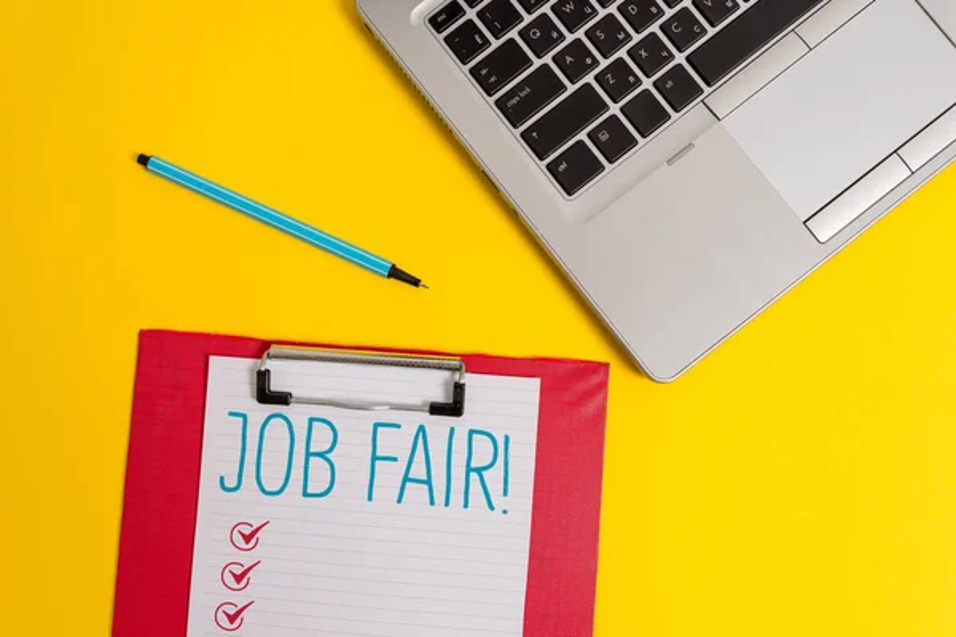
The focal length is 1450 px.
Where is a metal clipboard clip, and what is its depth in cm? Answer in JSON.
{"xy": [360, 359], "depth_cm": 69.5}
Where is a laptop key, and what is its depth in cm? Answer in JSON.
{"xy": [564, 121], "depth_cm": 66.9}
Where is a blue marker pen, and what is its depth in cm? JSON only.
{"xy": [279, 222], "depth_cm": 70.5}
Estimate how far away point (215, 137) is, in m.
0.716
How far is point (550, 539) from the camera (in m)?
0.693
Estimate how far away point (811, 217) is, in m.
0.671
